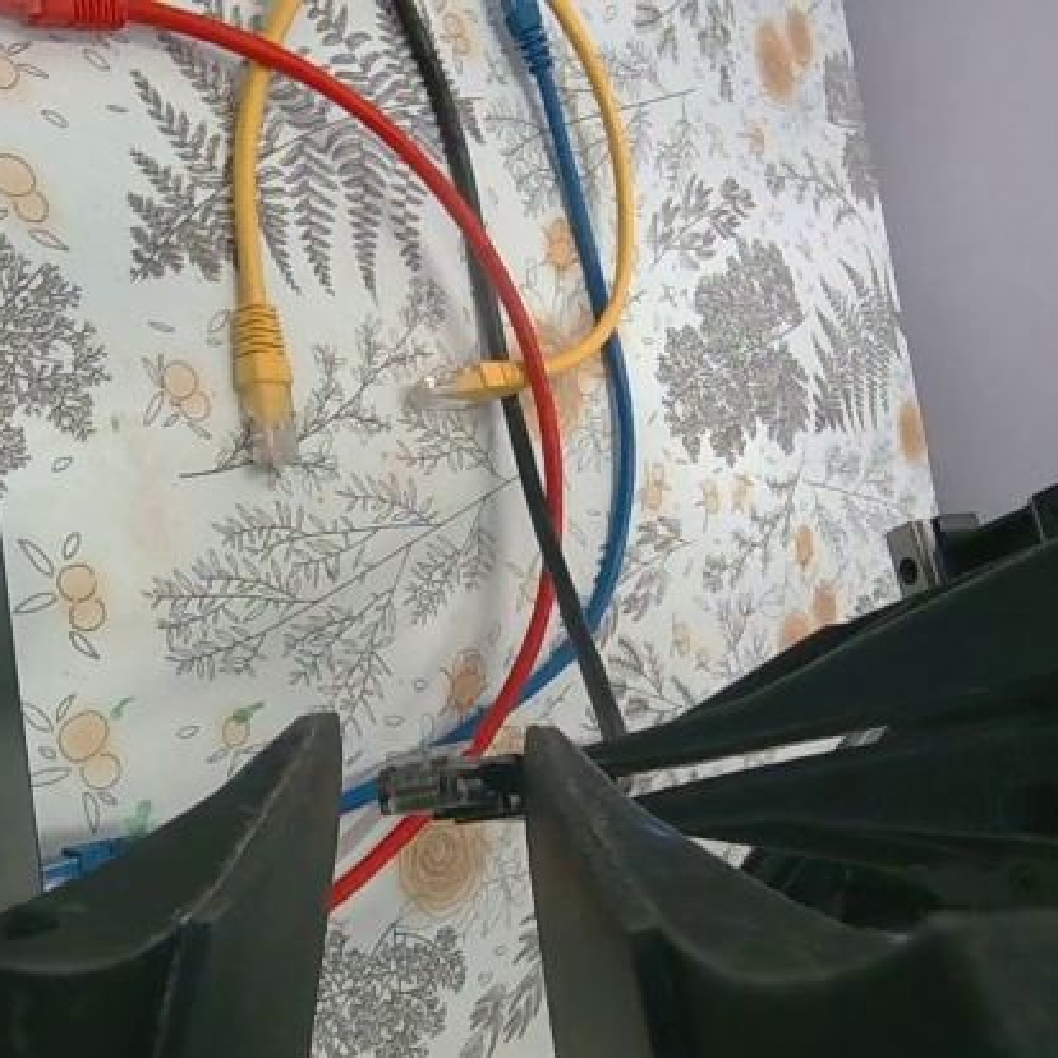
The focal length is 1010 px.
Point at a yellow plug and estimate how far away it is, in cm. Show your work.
Position in the image: (261, 371)
Opposite edges: (257, 302), (269, 465)
Apparent size = sqrt((269 - 257)^2 + (465 - 302)^2) = 163 px
Real size ≈ 4.4 cm
Distance = focal length * real size / apparent size = 1010 * 4.4 / 163 = 27.3 cm
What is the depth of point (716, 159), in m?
0.466
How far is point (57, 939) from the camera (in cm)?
6.9
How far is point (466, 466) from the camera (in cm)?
33.8
